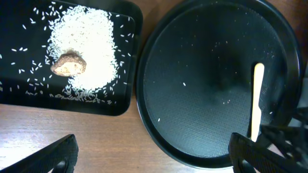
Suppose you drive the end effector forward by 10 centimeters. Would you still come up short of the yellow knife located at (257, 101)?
Yes.
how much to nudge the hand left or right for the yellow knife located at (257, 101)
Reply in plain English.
The left-right offset of the yellow knife located at (257, 101) with respect to the end effector is 23.2 centimeters to the right.
